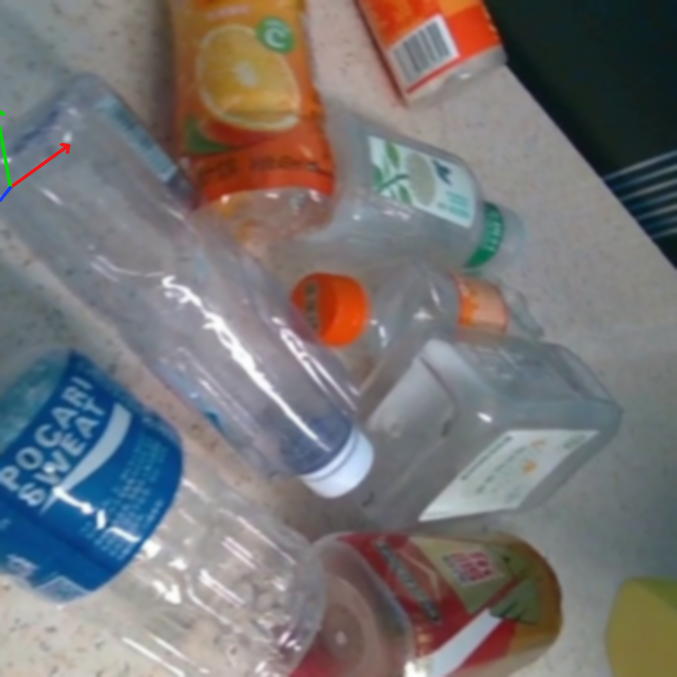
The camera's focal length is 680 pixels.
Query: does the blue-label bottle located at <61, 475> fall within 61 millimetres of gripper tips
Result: nope
